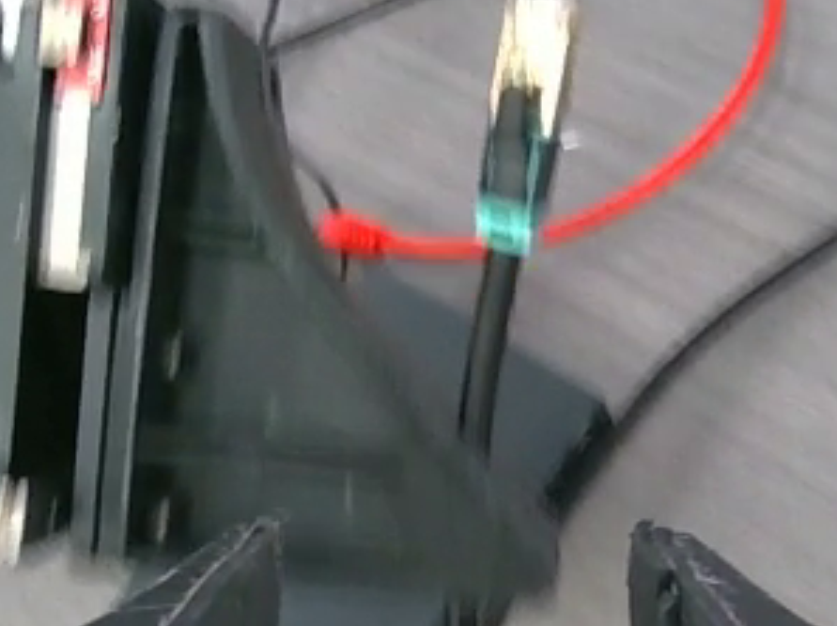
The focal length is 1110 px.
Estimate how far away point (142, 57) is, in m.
0.178
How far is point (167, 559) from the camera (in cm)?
20.2
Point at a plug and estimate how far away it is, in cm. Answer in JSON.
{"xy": [531, 88], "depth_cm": 18.5}
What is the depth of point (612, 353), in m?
0.372
